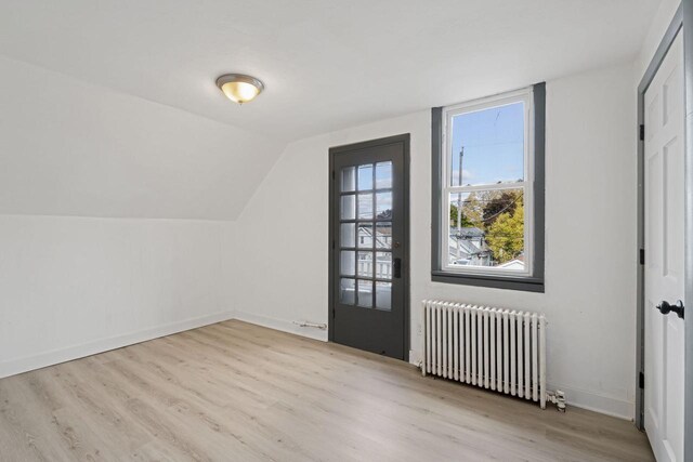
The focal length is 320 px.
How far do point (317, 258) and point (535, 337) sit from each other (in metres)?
2.44

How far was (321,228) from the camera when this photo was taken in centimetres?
404

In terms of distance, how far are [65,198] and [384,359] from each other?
11.9ft

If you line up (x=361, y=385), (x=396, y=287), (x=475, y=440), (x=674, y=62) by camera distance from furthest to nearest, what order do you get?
(x=396, y=287), (x=361, y=385), (x=475, y=440), (x=674, y=62)

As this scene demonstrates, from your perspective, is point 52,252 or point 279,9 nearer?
point 279,9

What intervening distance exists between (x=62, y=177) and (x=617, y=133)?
15.4 ft

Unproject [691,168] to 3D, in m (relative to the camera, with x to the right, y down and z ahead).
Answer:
(1.38, -0.25, 1.30)

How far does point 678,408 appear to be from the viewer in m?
1.51

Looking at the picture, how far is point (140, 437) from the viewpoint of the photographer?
213cm

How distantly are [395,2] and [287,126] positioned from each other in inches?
86.1

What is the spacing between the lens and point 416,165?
10.8ft

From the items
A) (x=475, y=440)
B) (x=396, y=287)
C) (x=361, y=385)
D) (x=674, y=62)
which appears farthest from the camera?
(x=396, y=287)

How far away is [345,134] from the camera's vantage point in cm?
382

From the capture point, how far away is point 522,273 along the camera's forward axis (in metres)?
2.78

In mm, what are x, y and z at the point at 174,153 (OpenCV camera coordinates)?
(-1868, -849, 3535)

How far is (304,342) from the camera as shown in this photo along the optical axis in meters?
3.95

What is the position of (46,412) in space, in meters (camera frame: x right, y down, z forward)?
(-2.23, 1.35, 2.41)

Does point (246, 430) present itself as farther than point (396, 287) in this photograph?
No

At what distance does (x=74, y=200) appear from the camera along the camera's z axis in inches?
130

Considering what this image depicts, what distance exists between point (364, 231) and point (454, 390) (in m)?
1.79

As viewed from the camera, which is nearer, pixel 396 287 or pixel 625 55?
pixel 625 55

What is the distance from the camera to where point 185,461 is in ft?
6.25

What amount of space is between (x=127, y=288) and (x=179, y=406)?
2.03 meters
